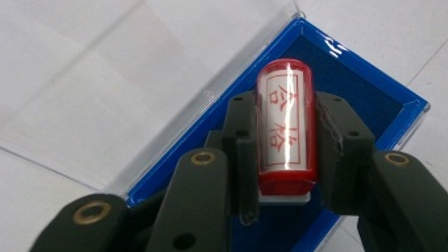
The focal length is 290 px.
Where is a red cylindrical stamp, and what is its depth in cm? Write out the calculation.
Location: (285, 87)
Endpoints: (285, 59), (288, 194)
Size in pixels = sqrt((288 - 285)^2 + (194 - 59)^2) = 135 px
Physical size: about 5.0 cm
Distance = focal length * physical size / size in pixels = 290 * 5.0 / 135 = 10.7 cm
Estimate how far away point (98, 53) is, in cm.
17.8
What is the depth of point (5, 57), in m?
0.181
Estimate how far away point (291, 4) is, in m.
0.180
